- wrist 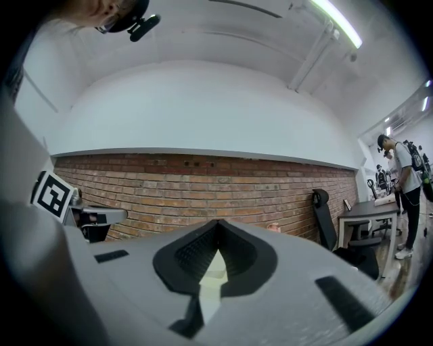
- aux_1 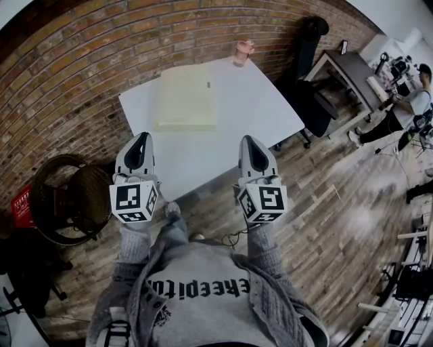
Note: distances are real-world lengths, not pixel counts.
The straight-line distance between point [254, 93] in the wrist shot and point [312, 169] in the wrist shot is 1119 millimetres.
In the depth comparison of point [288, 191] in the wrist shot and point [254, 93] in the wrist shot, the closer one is point [288, 191] in the wrist shot.
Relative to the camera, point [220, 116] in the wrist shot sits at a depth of 765 millimetres.
